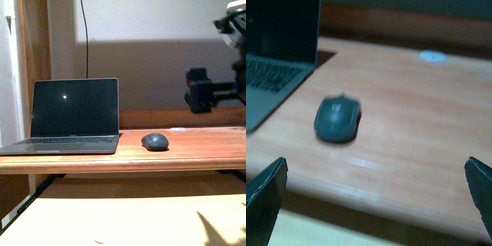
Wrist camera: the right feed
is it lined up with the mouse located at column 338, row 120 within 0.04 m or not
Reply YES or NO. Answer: NO.
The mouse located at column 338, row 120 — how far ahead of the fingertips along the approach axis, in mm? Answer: That'd be 174 mm.
